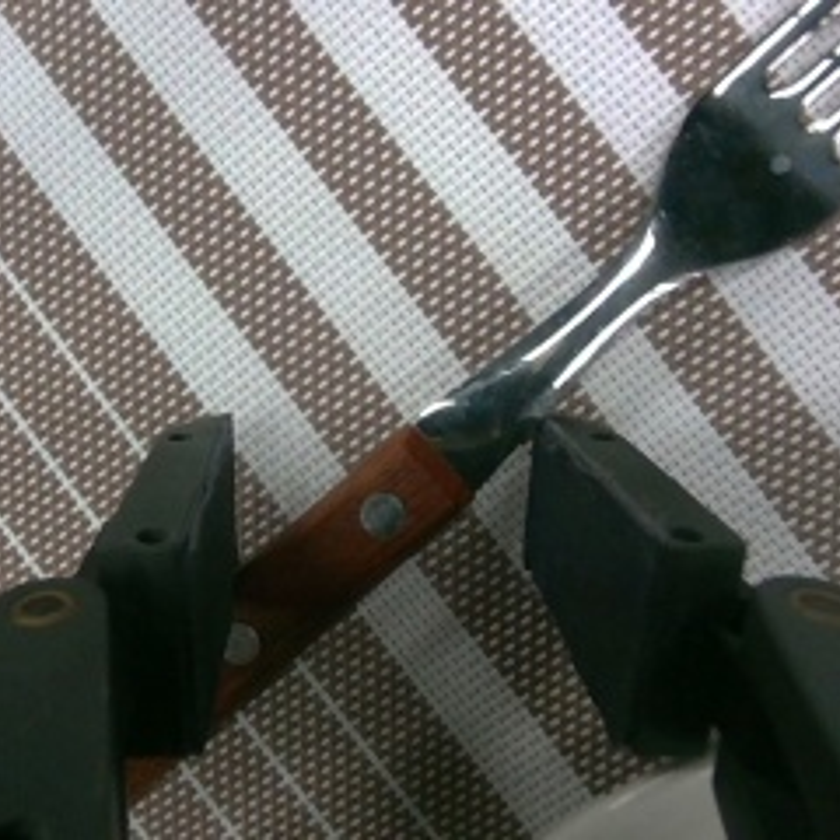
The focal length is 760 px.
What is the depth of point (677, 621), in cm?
6.8
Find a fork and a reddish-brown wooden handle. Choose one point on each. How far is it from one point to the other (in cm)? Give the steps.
Fork: at (757, 176), depth ≈ 10.3 cm
Reddish-brown wooden handle: at (320, 568), depth ≈ 9.5 cm
Difference across the image ≈ 7.9 cm
Depth difference = 10.3 - 9.5 = 0.8 cm
Straight-line distance = √(difference across the image² + depth difference²) = √(7.9² + 0.8²) = 7.9 cm
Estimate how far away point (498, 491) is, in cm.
10.9
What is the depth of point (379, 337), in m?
0.12
